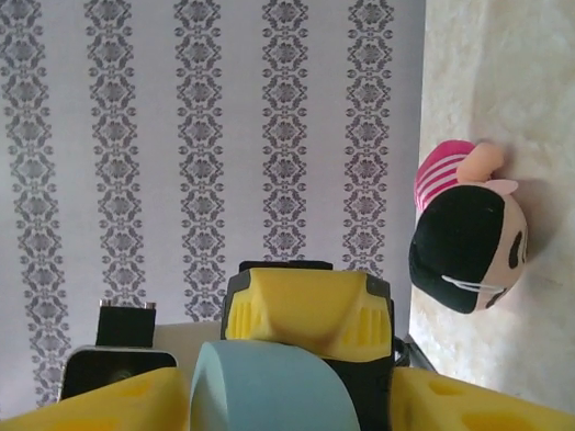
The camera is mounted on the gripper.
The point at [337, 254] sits 726 millimetres from the camera.
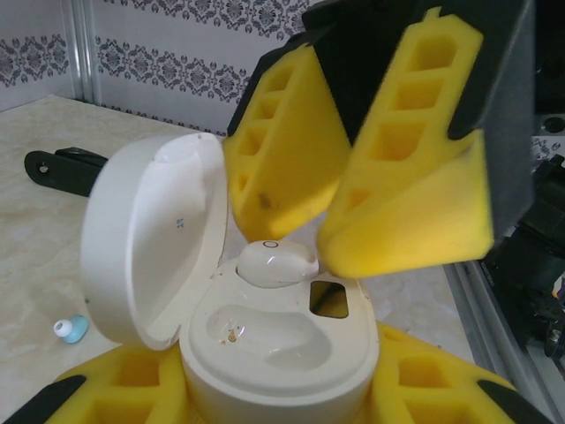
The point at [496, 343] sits 349 millimetres from the camera.
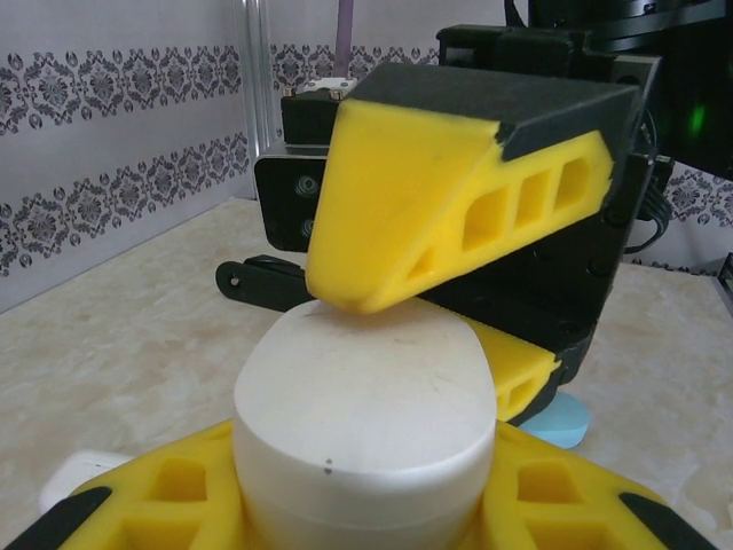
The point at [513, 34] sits 119 millimetres from the camera.
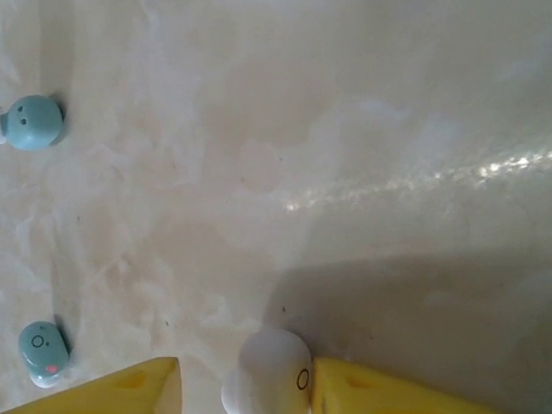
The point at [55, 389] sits 191 millimetres from the camera.
